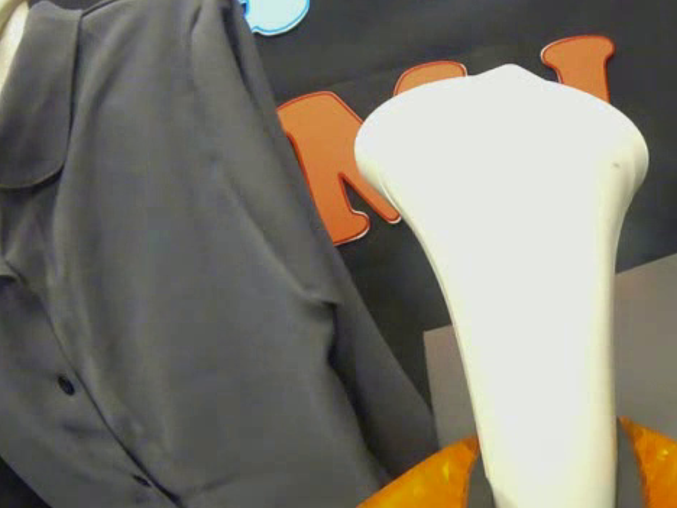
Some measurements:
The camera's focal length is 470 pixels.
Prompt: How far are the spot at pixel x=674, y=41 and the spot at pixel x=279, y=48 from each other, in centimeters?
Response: 87.3 centimeters or so.

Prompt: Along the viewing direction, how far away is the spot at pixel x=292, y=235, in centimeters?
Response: Roughly 27.4 centimeters from the viewpoint.

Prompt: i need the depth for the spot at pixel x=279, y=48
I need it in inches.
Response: It's roughly 30.8 inches from the lens.

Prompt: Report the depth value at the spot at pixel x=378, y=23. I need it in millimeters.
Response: Depth: 770 millimeters.

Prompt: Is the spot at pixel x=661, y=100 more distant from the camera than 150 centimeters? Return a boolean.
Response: false

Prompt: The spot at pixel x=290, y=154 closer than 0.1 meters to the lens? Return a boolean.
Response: false

